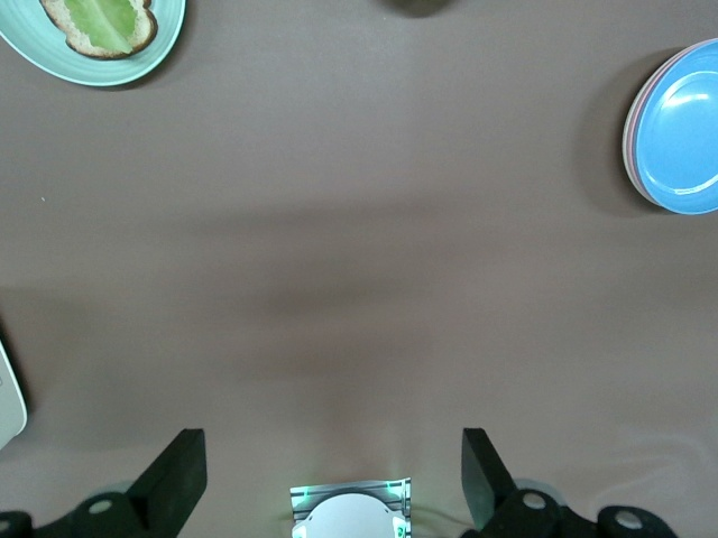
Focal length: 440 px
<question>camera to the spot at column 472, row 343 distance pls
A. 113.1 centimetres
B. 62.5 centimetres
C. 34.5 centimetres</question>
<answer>B</answer>
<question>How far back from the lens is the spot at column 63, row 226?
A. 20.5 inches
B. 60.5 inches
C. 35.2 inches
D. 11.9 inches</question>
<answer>A</answer>
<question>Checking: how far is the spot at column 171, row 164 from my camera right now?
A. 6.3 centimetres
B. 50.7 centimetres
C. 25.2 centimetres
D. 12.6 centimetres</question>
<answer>B</answer>
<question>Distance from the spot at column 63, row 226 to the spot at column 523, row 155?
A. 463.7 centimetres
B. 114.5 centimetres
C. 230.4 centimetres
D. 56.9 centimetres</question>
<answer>D</answer>
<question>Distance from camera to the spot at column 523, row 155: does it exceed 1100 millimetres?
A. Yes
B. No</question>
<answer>B</answer>
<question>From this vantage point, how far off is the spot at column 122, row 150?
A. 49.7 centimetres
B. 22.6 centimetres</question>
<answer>A</answer>
